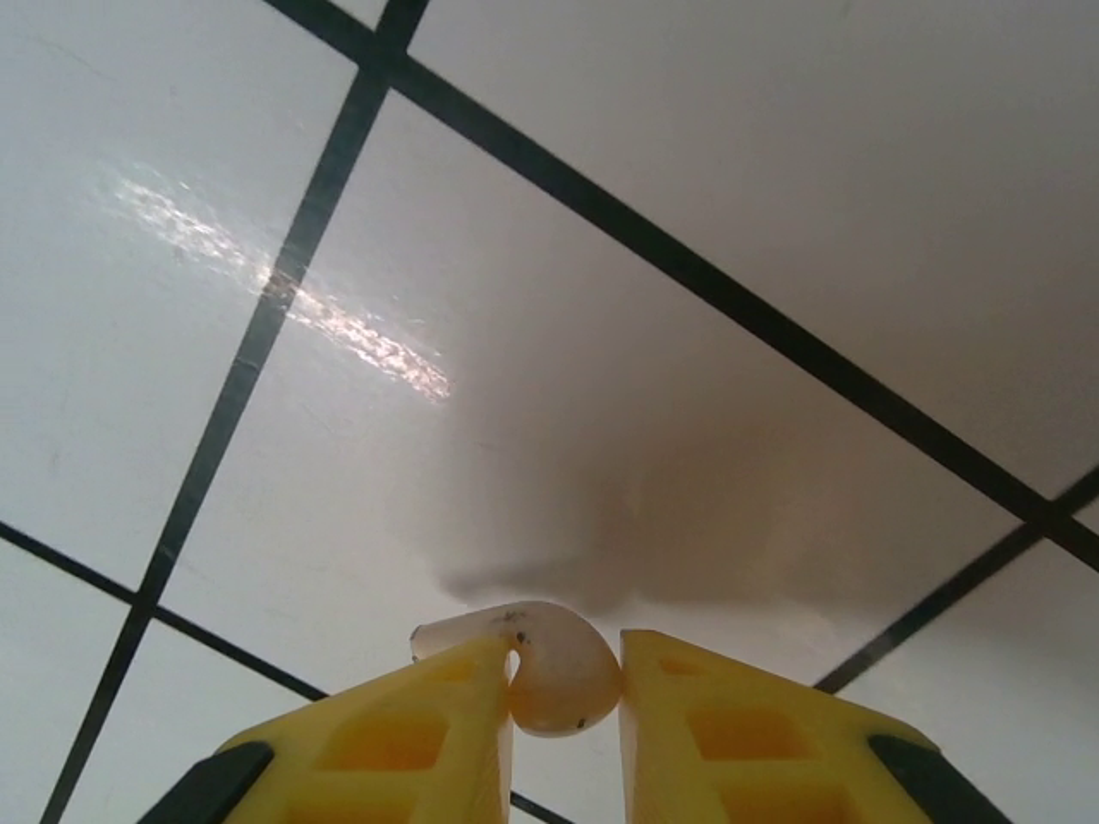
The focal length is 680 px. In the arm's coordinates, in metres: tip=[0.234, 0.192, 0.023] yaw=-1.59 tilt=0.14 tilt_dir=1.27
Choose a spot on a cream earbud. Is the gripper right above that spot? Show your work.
Cream earbud: pixel (567, 685)
Going straight down, the gripper lands at: (564, 669)
Gap right in the picture ≈ 0.001 m
Gap up in the picture ≈ 0.002 m
Picture right, in the arm's axes = (cos(yaw), sin(yaw)) = (cos(-1.59), sin(-1.59)) = (-0.019, -1.000)
Picture up, in the arm's axes = (-sin(yaw), cos(yaw)) = (1.000, -0.019)
Move = gap right × picture right + gap up × picture up = 0.001 × (-0.019, -1.000) + 0.002 × (1.000, -0.019) = (0.002, -0.001) m
Target = tip + move = (0.234, 0.192) + (0.002, -0.001) = (0.236, 0.191) m
Length of the move = √(0.002² + (-0.001)²) = 0.002 m
Lined up (within 0.02 m)? 0.002 < 0.02, so yes
